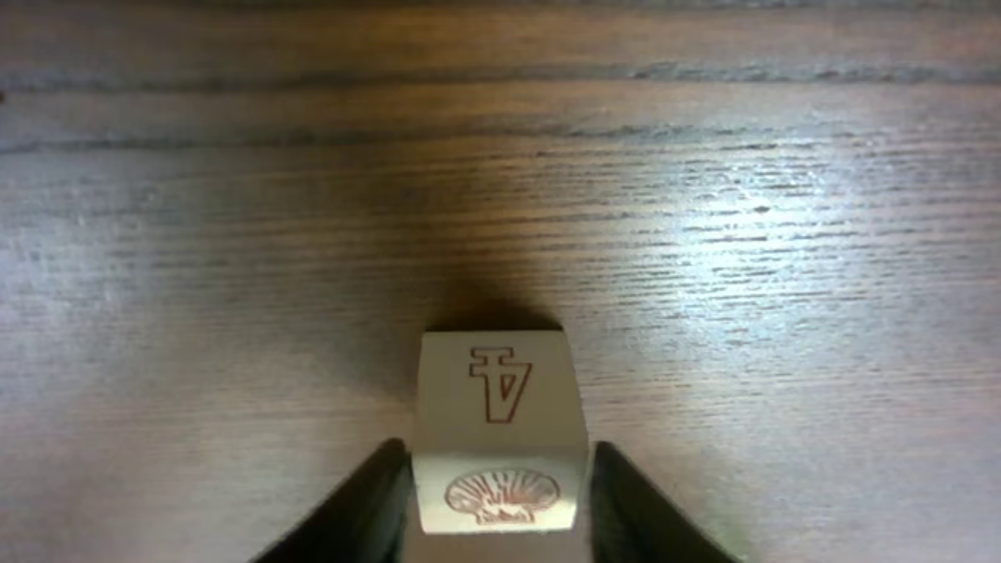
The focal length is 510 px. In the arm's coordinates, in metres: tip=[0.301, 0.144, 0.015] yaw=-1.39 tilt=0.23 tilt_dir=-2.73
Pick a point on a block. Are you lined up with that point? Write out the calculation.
Block: pixel (502, 430)
Spot straight below the gripper: (495, 466)
Offset right in the picture: about 0.001 m
Offset up in the picture: about 0.012 m
Picture right, in the arm's axes = (cos(yaw), sin(yaw)) = (cos(-1.39), sin(-1.39)) = (0.180, -0.984)
Picture up, in the arm's axes = (-sin(yaw), cos(yaw)) = (0.984, 0.180)
Move = offset right * picture right + offset up * picture up = 0.001 * (0.180, -0.984) + 0.012 * (0.984, 0.180) = (0.012, 0.001) m
Goal = tip + move = (0.301, 0.144) + (0.012, 0.001) = (0.313, 0.145) m
Length of the move = sqrt(0.012^2 + 0.001^2) = 0.012 m
Lined up (within 0.02 m)? 0.012 < 0.02, so yes
